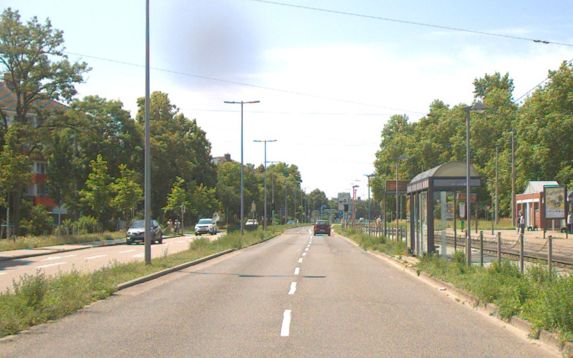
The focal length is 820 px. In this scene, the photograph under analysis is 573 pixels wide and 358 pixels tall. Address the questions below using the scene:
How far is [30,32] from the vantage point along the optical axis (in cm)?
5642

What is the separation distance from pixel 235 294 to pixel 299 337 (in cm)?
606

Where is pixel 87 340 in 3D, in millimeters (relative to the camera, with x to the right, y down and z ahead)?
(-2445, 1911, 10339)

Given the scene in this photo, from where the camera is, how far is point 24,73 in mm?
57967

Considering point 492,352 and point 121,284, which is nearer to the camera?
point 492,352

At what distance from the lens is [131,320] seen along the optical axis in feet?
40.6

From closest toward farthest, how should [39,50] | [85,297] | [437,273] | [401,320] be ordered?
[401,320], [85,297], [437,273], [39,50]

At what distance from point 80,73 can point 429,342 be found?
54.7 metres

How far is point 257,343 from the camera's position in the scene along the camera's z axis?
33.0 feet

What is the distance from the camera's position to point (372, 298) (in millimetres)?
15641

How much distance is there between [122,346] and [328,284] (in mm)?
9194

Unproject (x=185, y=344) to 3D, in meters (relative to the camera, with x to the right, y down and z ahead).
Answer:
(-1.22, 1.91, 10.00)

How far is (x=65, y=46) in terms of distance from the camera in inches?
2289

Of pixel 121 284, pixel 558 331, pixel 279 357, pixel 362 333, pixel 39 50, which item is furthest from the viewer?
pixel 39 50

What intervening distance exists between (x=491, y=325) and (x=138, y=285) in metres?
8.92

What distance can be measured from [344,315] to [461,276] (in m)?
6.01

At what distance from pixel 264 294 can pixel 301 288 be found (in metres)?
1.49

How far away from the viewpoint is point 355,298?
1559cm

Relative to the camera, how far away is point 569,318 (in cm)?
1005

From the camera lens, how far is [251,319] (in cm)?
1226

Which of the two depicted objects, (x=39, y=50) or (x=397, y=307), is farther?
(x=39, y=50)

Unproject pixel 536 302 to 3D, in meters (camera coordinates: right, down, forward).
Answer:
(3.72, 1.75, 11.93)
